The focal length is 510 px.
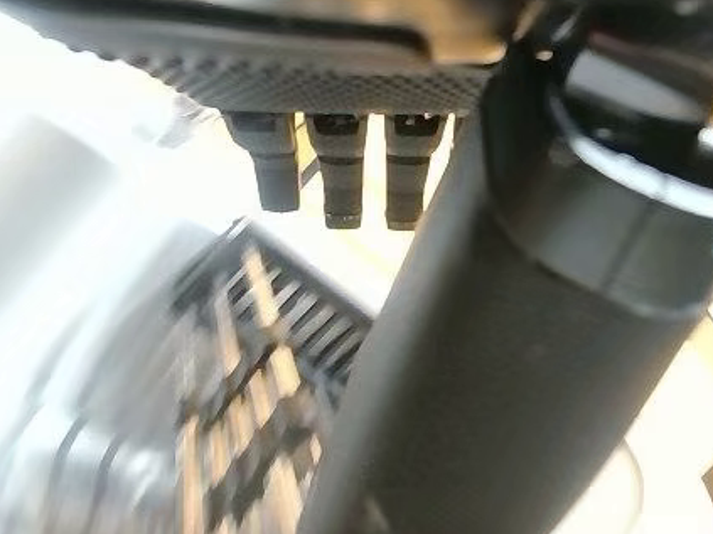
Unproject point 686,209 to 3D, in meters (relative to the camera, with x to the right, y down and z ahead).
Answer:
(0.031, -0.005, 0.046)

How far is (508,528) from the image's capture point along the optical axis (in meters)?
0.064

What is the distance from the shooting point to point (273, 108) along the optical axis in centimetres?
8.1

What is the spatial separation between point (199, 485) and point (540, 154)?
211 millimetres

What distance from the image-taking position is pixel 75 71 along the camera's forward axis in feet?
1.102

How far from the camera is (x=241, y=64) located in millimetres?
67

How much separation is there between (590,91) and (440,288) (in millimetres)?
26

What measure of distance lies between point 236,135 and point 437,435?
7.9cm

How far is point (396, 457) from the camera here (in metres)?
0.065

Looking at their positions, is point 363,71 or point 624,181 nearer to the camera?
point 624,181

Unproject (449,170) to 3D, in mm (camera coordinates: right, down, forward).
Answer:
(11, -11, 58)

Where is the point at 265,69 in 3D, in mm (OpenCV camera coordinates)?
(-12, -26, 68)

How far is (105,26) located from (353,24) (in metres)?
0.027

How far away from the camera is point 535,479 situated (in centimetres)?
6.0

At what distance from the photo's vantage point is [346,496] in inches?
2.89

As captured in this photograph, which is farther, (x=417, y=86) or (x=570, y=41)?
(x=417, y=86)

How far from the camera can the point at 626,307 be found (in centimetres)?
4.9

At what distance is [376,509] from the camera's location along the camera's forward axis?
6.9 centimetres

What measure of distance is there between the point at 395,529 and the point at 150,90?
0.354 m
